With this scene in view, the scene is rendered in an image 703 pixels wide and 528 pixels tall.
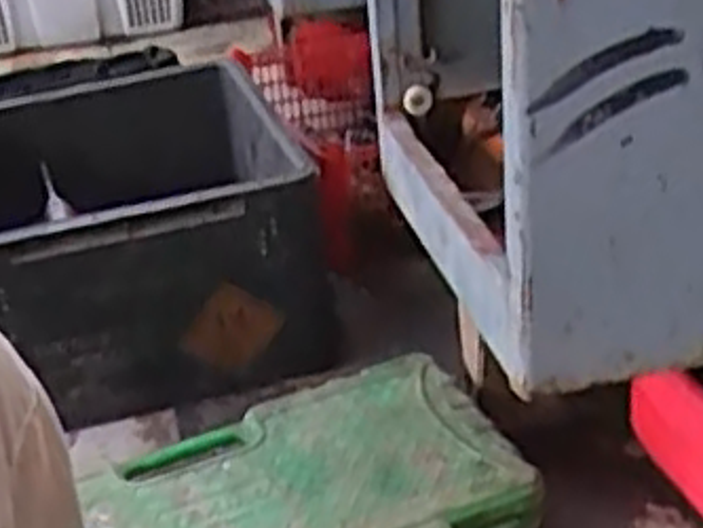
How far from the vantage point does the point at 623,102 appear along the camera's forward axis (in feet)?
2.451

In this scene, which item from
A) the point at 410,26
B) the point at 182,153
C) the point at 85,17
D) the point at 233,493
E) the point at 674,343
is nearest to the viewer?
the point at 674,343

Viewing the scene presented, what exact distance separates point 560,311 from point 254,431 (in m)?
0.291

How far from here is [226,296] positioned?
1.151m

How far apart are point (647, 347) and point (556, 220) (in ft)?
0.393

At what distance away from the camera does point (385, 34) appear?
1.053m

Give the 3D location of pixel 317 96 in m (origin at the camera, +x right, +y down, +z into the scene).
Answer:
(-0.048, -0.235, 1.700)

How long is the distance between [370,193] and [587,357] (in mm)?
640

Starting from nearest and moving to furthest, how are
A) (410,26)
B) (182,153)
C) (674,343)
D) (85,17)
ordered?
(674,343) → (410,26) → (182,153) → (85,17)

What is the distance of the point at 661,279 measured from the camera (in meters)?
0.830

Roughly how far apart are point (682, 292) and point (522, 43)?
0.778 ft

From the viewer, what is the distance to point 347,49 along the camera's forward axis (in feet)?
5.450

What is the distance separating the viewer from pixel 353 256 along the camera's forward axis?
134.0 centimetres

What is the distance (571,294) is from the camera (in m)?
0.831

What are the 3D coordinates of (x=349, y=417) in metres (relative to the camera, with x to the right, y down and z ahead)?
(-0.002, 0.127, 0.997)

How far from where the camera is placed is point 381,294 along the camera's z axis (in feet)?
4.363

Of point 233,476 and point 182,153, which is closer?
point 233,476

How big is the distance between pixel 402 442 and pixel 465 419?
0.059 meters

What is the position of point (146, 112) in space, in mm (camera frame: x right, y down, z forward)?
(-232, -171, 1360)

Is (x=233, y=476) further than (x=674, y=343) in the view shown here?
Yes

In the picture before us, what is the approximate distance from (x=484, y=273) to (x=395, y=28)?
28.4 centimetres

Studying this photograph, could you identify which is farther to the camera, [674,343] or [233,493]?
[233,493]

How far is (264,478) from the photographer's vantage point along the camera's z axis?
36.79 inches
